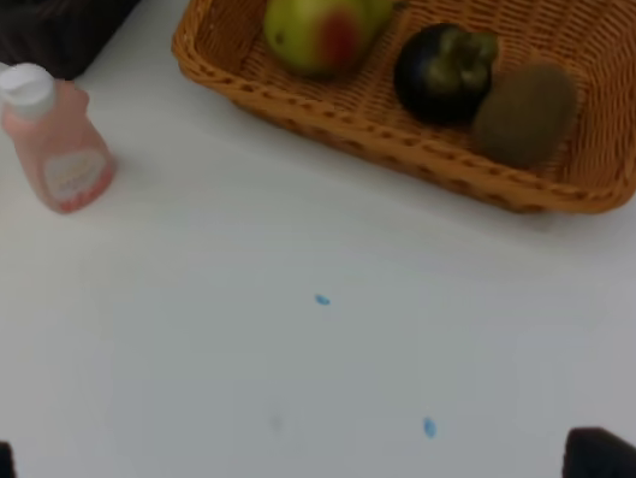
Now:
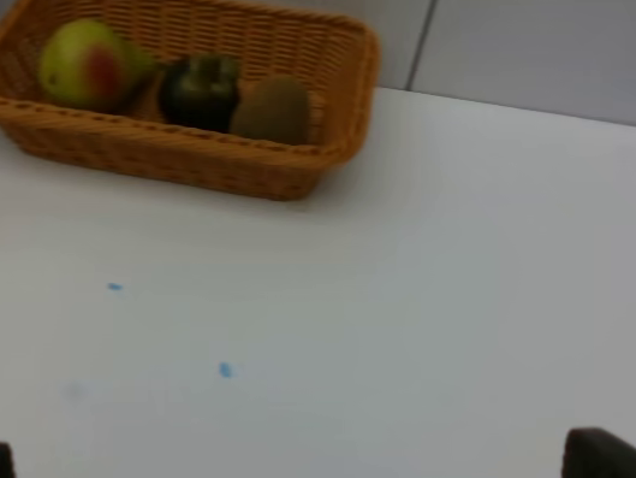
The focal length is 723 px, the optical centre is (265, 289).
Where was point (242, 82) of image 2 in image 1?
[489, 34]
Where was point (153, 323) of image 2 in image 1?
[354, 358]
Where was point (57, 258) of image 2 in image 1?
[261, 256]
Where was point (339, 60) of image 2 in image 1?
[620, 32]
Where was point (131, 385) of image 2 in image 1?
[326, 432]
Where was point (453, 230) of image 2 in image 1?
out of view
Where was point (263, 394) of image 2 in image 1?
[463, 470]
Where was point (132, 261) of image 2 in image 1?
[338, 273]
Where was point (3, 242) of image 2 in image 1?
[207, 227]
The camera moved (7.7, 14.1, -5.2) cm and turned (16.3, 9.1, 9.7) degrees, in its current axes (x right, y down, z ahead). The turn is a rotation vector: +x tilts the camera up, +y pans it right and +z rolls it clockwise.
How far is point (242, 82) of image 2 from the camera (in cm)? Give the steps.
In image 1: (489, 34)
Lens distortion: small
With the camera's turn undone = (489, 34) rotated by (-16.3, -9.1, -9.7) degrees = (333, 232)
Parallax in y = 232 − 82 = 150 px
Pixels from centre = 232 − 289 = -57 px
Depth = (focal length × move down − pixels from centre × move ahead) ÷ parallax = (723 × 14.1 − (-57) × (-5.2)) ÷ 150 = (10194.3 − 296.4) ÷ 150 = 9897.9 ÷ 150 = 66.0 cm
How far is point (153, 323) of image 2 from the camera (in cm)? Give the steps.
In image 1: (354, 358)
Lens distortion: small
With the camera's turn undone = (354, 358) rotated by (-16.3, -9.1, -9.7) degrees = (270, 568)
Parallax in y = 568 − 323 = 245 px
Pixels from centre = 568 − 289 = 279 px
Depth = (focal length × move down − pixels from centre × move ahead) ÷ parallax = (723 × 14.1 − 279 × (-5.2)) ÷ 245 = (10194.3 − (-1450.8)) ÷ 245 = 11645.1 ÷ 245 = 47.5 cm
